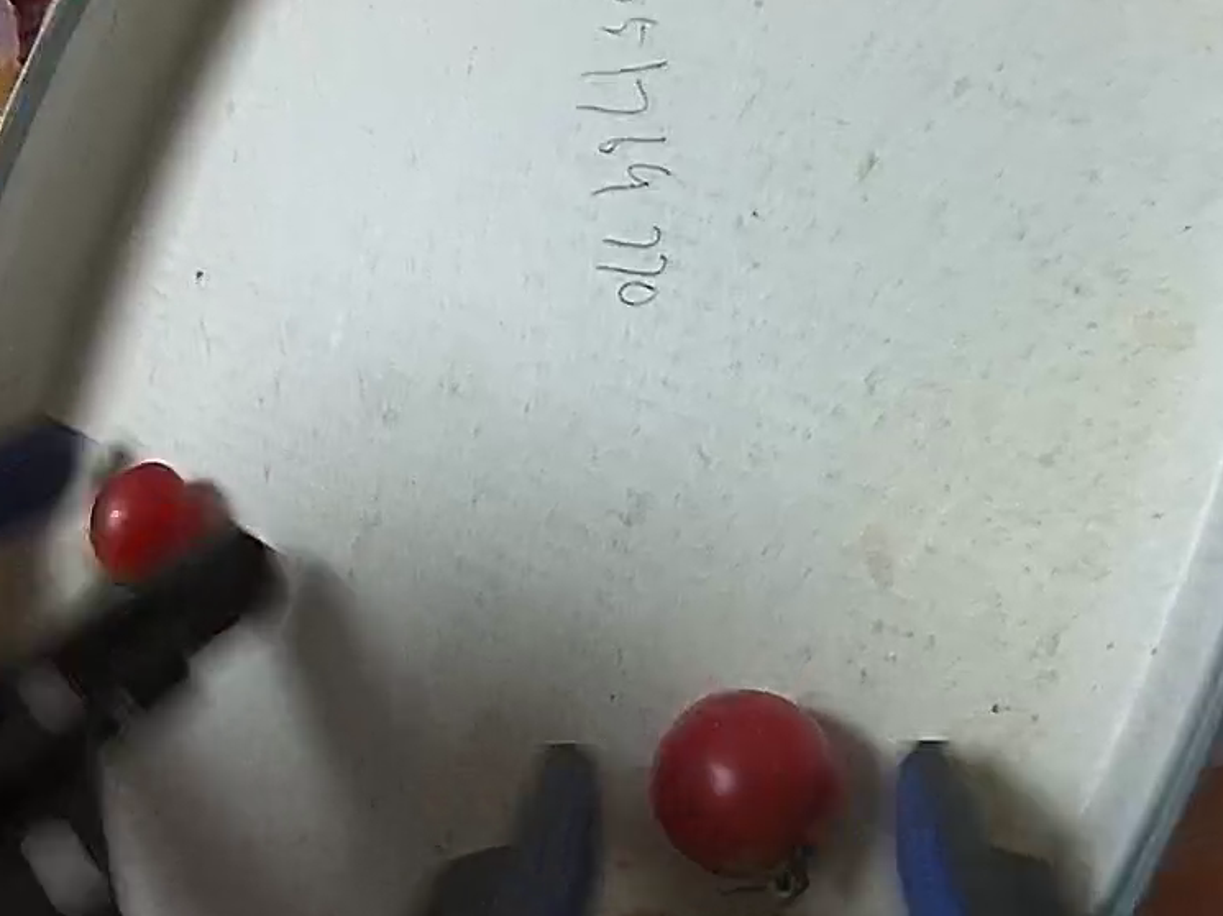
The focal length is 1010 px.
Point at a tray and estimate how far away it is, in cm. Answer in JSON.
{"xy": [696, 189], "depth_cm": 13.8}
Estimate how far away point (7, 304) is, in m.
0.154
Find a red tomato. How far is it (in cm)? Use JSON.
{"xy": [742, 782], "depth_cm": 11.4}
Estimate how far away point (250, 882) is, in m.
0.154
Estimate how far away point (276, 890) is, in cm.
15.2
